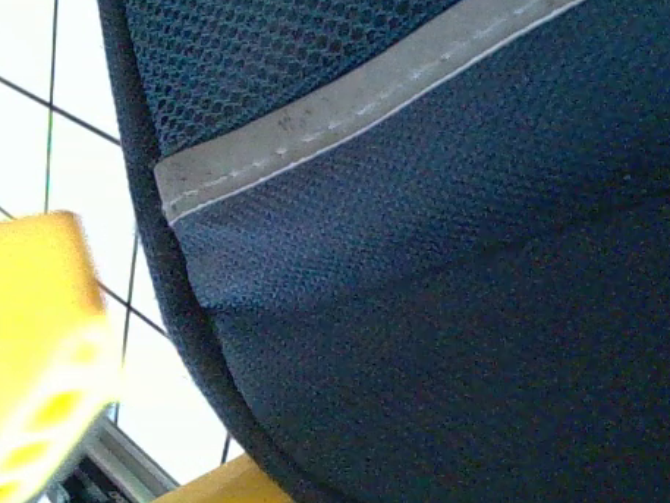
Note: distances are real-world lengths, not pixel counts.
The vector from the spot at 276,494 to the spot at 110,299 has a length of 336 millimetres.
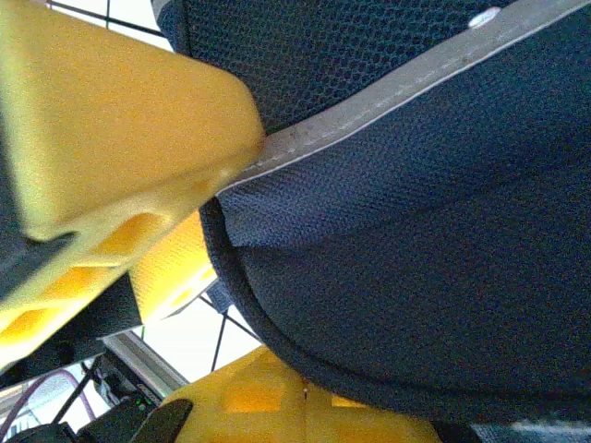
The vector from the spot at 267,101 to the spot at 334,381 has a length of 65 millimetres.
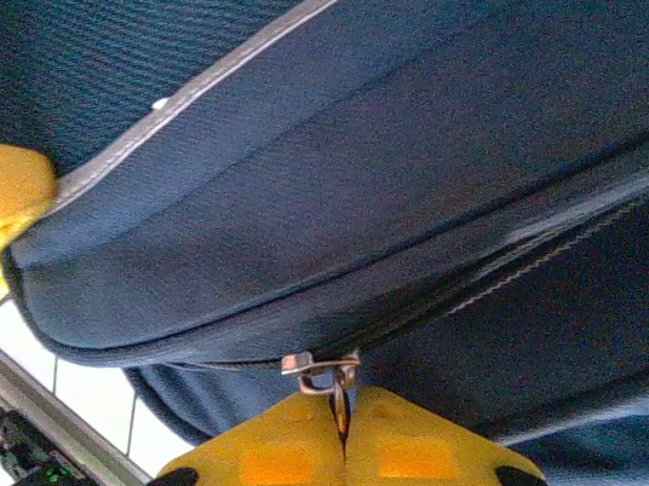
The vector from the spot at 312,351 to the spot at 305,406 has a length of 11 millimetres.
